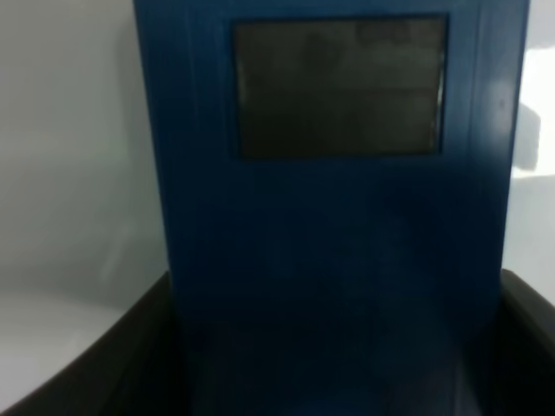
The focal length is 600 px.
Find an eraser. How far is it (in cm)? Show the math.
Location: (332, 187)
Edge pixels: (158, 179), (509, 179)
Size in the image = 509 - 158 = 351 px
Physical size ≈ 5.1 cm
Distance = focal length × physical size / size in the image = 600 × 5.1 / 351 = 8.7 cm
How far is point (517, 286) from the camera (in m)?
0.10
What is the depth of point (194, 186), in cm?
8.7
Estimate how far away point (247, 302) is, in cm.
9.3
